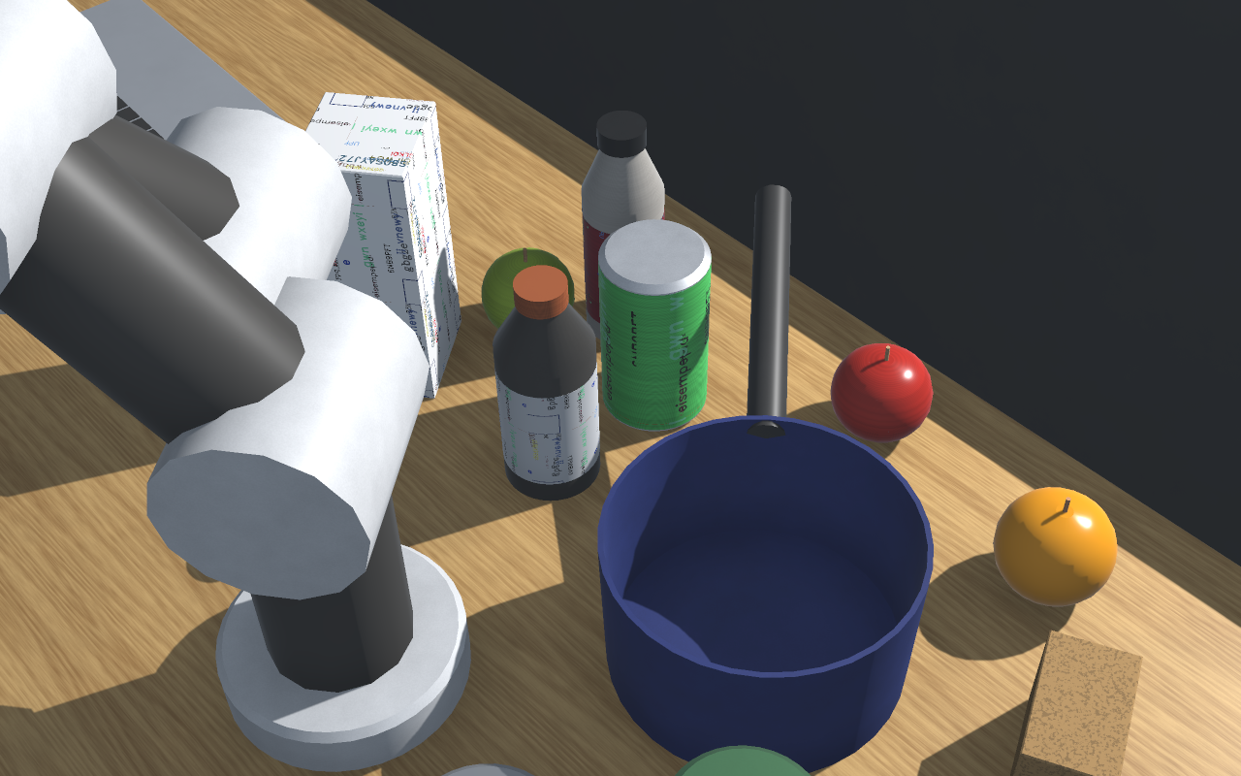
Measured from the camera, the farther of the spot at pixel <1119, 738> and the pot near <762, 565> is the pot near <762, 565>.
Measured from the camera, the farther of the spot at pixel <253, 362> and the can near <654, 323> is the can near <654, 323>.
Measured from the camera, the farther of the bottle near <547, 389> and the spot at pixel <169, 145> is the bottle near <547, 389>.
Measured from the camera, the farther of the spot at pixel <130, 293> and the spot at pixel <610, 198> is the spot at pixel <610, 198>.
